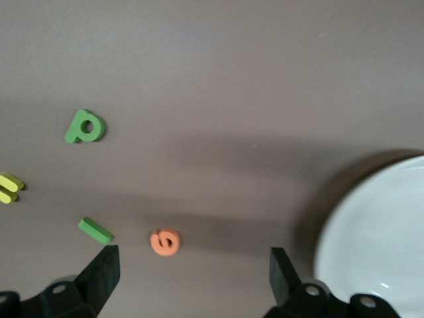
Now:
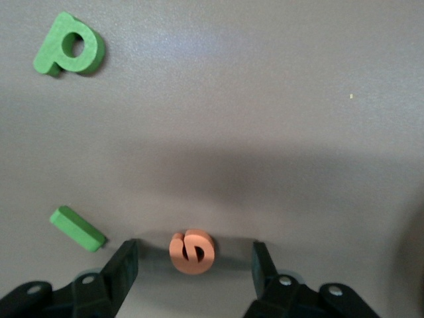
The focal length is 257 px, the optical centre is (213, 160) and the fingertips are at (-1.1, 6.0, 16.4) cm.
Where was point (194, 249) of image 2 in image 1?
[165, 240]
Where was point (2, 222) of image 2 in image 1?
[50, 228]
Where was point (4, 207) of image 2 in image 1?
[50, 219]
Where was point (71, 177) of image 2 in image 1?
[89, 200]
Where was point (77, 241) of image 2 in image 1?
[95, 238]
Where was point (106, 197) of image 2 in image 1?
[111, 210]
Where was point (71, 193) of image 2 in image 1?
[90, 209]
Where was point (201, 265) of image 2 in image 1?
[171, 249]
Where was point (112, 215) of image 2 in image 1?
[115, 221]
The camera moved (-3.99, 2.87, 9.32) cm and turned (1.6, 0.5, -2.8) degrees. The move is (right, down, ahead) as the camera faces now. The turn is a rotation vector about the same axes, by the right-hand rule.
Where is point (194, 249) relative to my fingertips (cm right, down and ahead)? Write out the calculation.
Same point in image 1: (165, 240)
Lens distortion: small
With the camera's turn undone = (165, 240) rotated by (-1.6, -0.5, 2.8) degrees = (158, 246)
Shift in x = 158 - 194 = -36 px
Pixels from centre = 158 - 213 = -55 px
Depth = (focal length · move right - pixels from centre · move ahead) / shift = (257 · (-3.99) - (-55) · 9.32) / (-36) = (-1025.43 - (-512.6)) / (-36) = -512.83 / (-36) = 14.2 cm
Right of the camera = (x - centre x) · depth / focal length = (194 - 213) · 14.2 / 257 = -1.0 cm
Down from the camera = (y - centre y) · depth / focal length = (249 - 160) · 14.2 / 257 = 4.9 cm
Offset = (right, down, depth) - fingertips = (-1.0, 4.9, 14.2) - (-1.1, 6.0, 16.4) = (0.1, -1.1, -2.2) cm
Between the fingers? maybe
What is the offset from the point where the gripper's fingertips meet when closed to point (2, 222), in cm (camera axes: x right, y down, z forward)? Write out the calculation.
Same point in image 1: (50, 228)
Lens distortion: small
With the camera's turn undone = (50, 228) rotated by (-1.6, -0.5, 2.8) degrees = (42, 228)
Shift in x = 42 - 2 = 40 px
Pixels from centre = 42 - 213 = -171 px
Depth = (focal length · move right - pixels from centre · move ahead) / shift = (257 · (-3.99) - (-171) · 9.32) / 40 = (-1025.43 - (-1593.72)) / 40 = 568.29 / 40 = 14.2 cm
Right of the camera = (x - centre x) · depth / focal length = (2 - 213) · 14.2 / 257 = -11.7 cm
Down from the camera = (y - centre y) · depth / focal length = (222 - 160) · 14.2 / 257 = 3.4 cm
Offset = (right, down, depth) - fingertips = (-11.7, 3.4, 14.2) - (-1.1, 6.0, 16.4) = (-10.6, -2.6, -2.2) cm
Between the fingers? no
